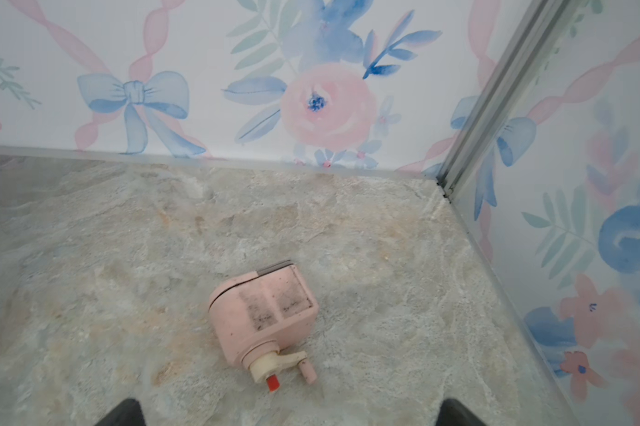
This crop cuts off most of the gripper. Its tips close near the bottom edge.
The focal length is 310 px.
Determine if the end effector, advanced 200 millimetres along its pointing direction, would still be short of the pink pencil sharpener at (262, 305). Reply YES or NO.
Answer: NO
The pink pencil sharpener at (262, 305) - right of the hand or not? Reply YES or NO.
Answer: NO
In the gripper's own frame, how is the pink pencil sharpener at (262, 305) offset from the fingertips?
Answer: 30 millimetres left; 82 millimetres down; 158 millimetres forward
